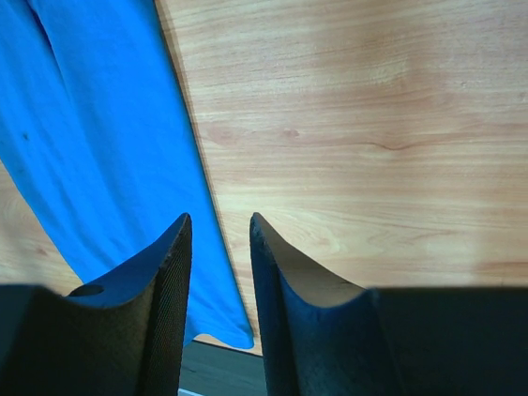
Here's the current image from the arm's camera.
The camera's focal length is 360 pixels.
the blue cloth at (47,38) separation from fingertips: 8 inches.
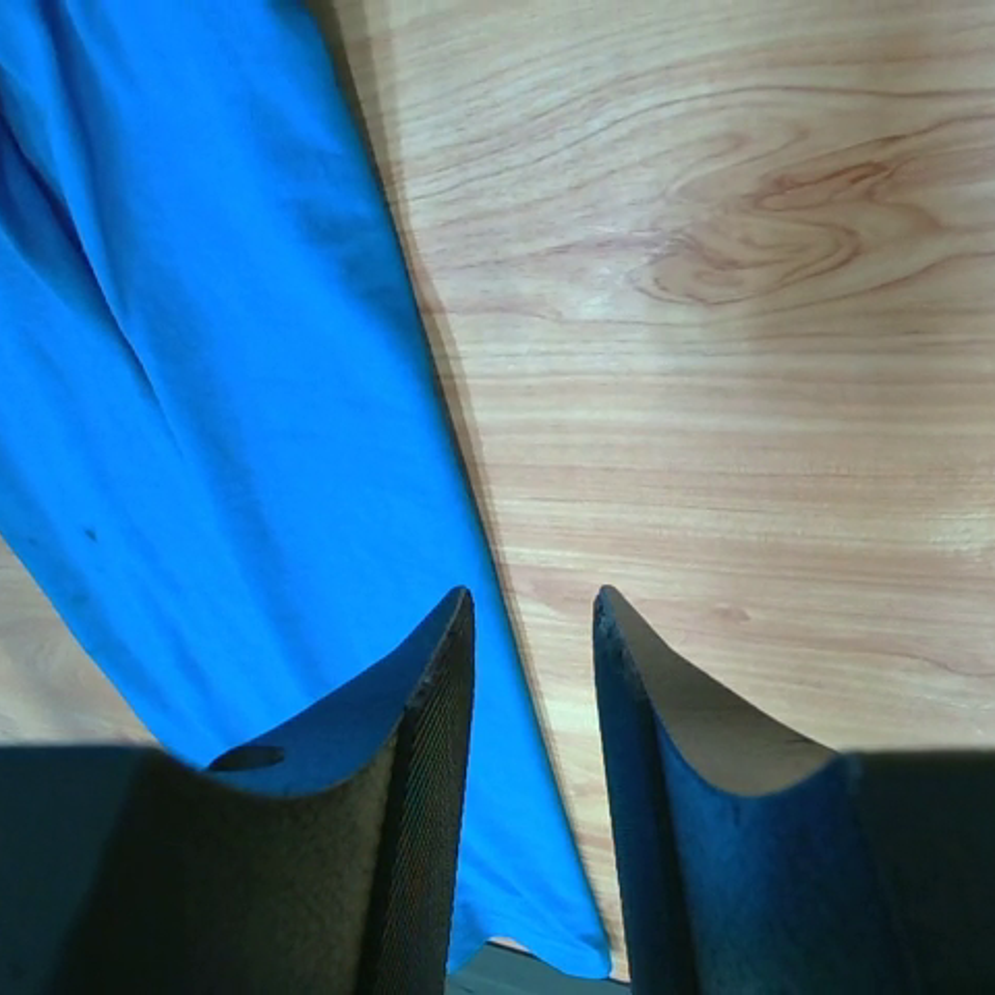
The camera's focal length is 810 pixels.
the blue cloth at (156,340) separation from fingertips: 6 inches.
